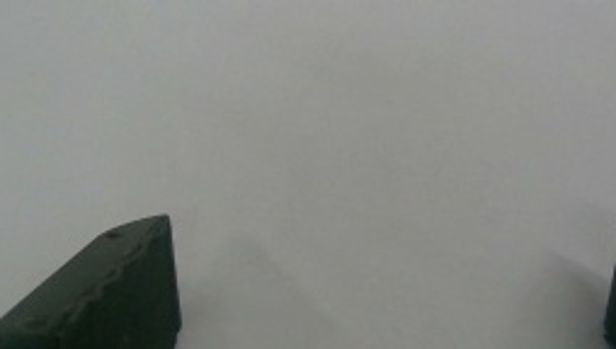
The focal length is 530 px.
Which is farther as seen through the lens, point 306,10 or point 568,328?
point 306,10

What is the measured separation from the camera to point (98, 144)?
12.6cm

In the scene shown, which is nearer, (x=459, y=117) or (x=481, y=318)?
(x=481, y=318)

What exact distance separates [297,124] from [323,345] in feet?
0.17

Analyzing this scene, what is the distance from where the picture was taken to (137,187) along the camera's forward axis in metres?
0.12

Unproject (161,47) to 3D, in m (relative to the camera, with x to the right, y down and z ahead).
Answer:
(-0.037, -0.032, 0.140)

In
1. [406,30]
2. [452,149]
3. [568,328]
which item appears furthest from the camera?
[406,30]

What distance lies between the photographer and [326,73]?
13.3 centimetres

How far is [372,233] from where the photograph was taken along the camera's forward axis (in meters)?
0.11

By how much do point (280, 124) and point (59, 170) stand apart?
0.05 meters

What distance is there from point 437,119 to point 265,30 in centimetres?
5.2

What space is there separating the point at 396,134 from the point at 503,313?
4.7cm

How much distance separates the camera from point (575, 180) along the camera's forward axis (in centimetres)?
11.2

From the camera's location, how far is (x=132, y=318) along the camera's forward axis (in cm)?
7.2

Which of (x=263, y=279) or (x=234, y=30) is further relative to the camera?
(x=234, y=30)

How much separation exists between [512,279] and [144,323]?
0.227ft

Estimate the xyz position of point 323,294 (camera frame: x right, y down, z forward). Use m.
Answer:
(0.003, 0.024, 0.103)

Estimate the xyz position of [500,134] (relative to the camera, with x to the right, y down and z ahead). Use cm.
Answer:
(4.5, -0.9, 12.0)

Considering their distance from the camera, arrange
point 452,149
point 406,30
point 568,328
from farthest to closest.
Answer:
point 406,30 → point 452,149 → point 568,328

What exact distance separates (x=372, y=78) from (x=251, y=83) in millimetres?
30

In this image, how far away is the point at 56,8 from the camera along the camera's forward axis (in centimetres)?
15.1

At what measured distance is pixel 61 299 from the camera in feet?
0.21

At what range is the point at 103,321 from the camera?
65 millimetres
